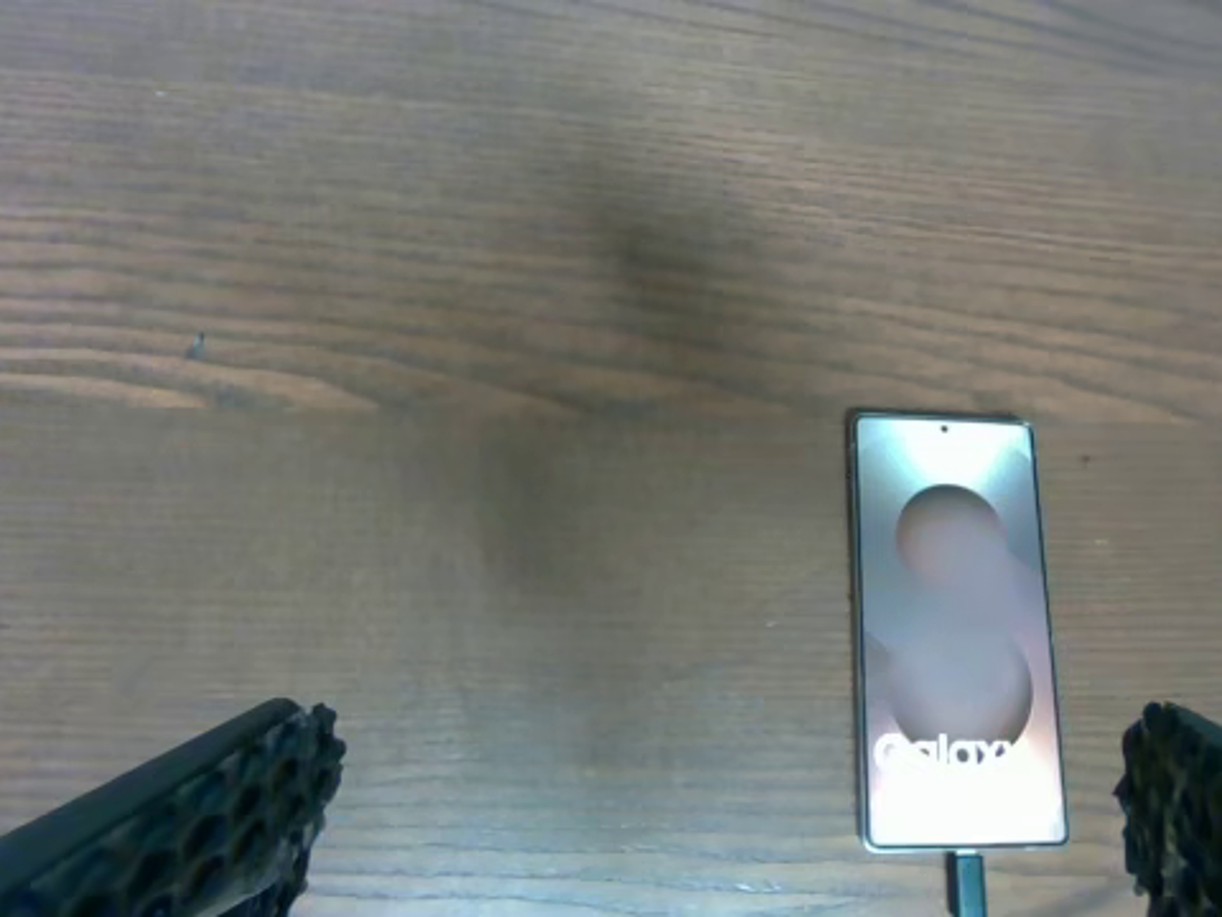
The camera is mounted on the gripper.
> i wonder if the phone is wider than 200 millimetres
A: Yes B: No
B
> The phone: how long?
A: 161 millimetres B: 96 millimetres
A
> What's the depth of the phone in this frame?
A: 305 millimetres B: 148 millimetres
A
